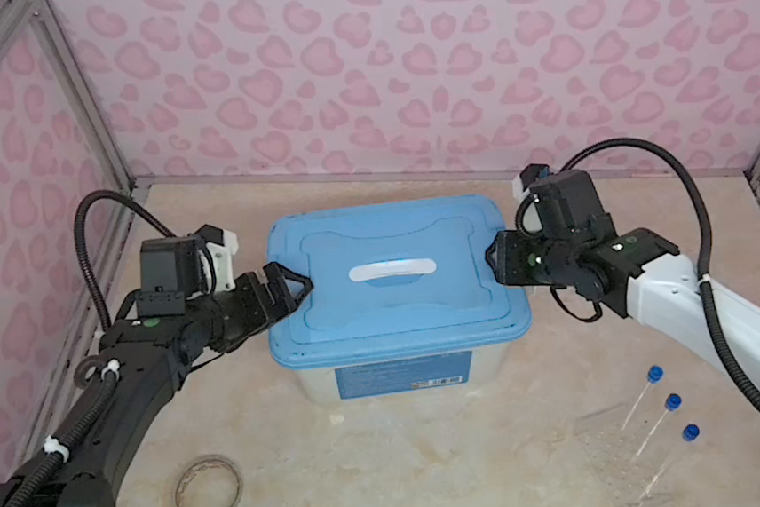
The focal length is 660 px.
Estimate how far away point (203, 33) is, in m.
1.040
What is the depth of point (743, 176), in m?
1.259
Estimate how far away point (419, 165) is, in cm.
125.0
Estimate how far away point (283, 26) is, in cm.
103.1
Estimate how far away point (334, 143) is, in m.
1.201
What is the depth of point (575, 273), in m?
0.662
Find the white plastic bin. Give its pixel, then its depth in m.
(471, 368), 0.911 m
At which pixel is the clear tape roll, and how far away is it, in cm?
(209, 456), 89.3 cm
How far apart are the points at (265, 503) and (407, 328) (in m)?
0.301
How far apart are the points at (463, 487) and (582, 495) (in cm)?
15.6
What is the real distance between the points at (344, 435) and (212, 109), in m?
0.599
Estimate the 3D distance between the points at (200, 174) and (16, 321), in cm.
42.3
